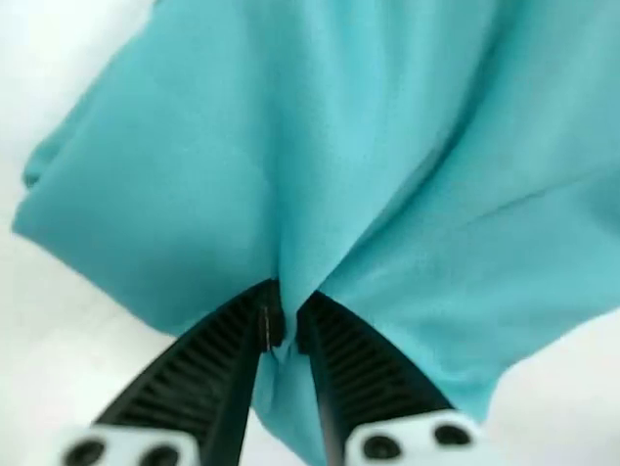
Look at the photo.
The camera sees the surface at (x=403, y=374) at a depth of 9.2 centimetres.
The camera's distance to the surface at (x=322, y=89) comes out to 11.3 centimetres.
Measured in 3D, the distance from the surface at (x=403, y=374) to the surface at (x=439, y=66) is 8.3 centimetres.
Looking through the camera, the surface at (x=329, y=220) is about 12.5 centimetres away.
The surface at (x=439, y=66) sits 12.3 centimetres from the camera.
